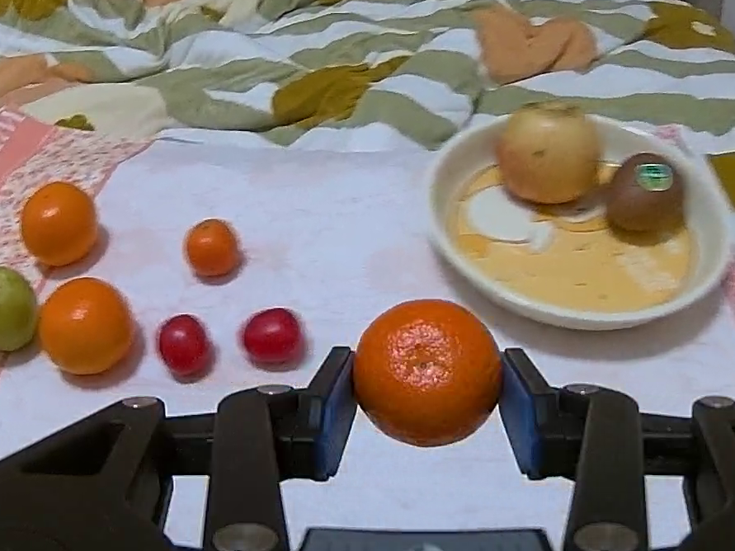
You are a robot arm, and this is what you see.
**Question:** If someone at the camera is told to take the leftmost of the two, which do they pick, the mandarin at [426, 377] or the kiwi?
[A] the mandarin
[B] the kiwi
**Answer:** A

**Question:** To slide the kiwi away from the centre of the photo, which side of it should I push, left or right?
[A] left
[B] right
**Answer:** A

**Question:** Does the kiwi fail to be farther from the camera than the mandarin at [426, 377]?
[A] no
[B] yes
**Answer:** A

